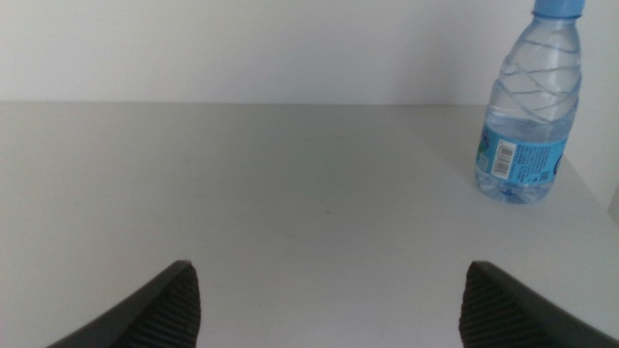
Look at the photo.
What is the depth value of point (416, 275)?
(A) 178 mm
(B) 543 mm
(C) 102 mm
(D) 311 mm
Answer:
D
What's the depth of point (419, 311) in this frame?
(A) 73 mm
(B) 143 mm
(C) 558 mm
(D) 283 mm
Answer:
D
How far back from the lens is point (601, 178)?
(A) 600 mm
(B) 427 mm
(C) 842 mm
Answer:
A
